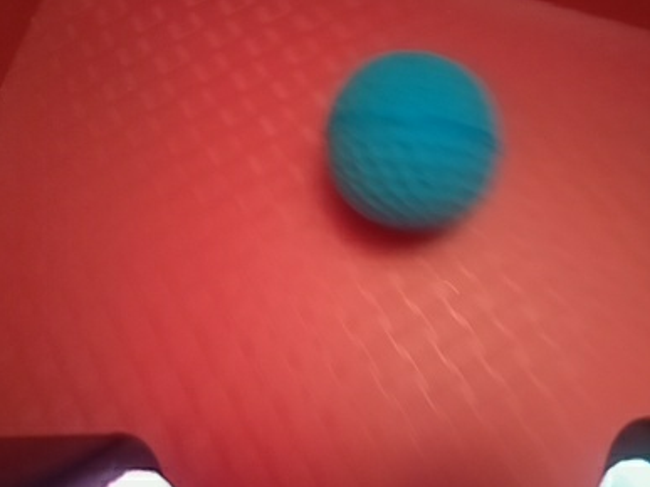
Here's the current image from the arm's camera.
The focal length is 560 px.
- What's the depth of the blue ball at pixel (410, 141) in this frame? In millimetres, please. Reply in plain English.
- Close to 132 mm.
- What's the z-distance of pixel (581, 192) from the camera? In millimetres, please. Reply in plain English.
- I'd say 148 mm.
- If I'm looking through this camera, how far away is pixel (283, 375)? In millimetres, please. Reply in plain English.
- It's roughly 139 mm from the lens.
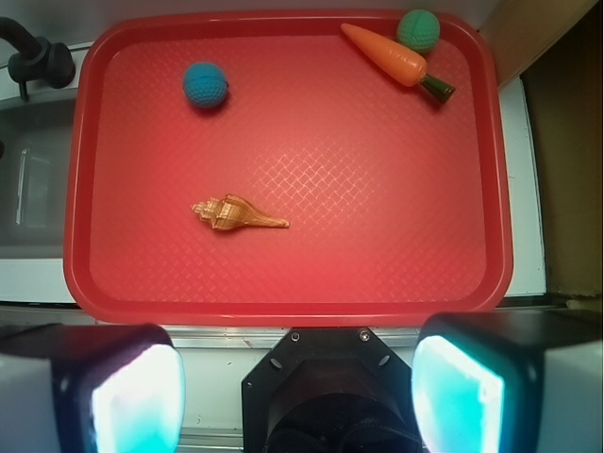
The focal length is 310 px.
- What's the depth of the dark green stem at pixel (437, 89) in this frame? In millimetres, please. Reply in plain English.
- Close to 277 mm.
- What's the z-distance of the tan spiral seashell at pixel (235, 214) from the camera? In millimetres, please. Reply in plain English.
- I'd say 274 mm.
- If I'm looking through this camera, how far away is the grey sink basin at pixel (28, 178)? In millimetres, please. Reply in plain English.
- It's roughly 309 mm from the lens.
